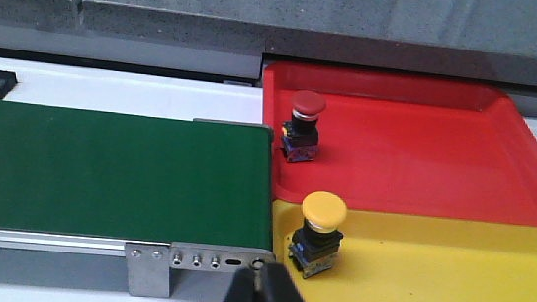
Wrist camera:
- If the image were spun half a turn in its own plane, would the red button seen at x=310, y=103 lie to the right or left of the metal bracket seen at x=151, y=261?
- Left.
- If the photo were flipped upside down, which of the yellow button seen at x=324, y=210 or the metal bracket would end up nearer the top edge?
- The metal bracket.
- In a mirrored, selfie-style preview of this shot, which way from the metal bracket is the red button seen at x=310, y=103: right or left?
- Left.
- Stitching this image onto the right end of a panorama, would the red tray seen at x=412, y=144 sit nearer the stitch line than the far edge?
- No.
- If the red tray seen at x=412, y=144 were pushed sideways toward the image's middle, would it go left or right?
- Left.
